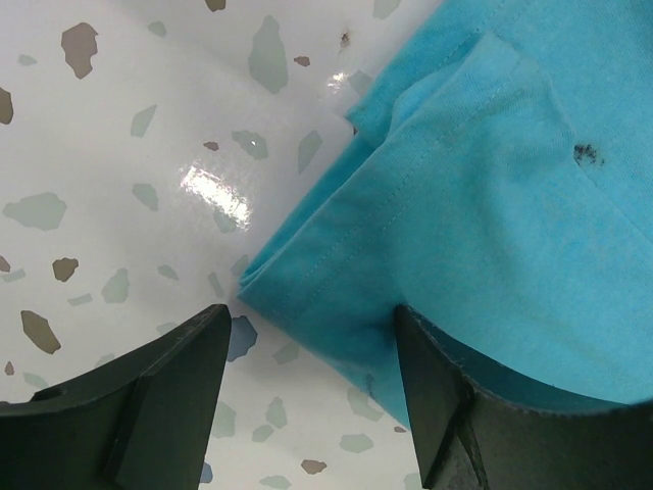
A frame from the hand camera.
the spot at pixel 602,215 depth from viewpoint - 13 centimetres.
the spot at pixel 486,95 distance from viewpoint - 12 centimetres.
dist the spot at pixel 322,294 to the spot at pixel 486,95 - 9 centimetres.
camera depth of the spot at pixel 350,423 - 17 centimetres.
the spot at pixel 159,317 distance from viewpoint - 16 centimetres.
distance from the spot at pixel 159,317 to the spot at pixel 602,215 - 17 centimetres.
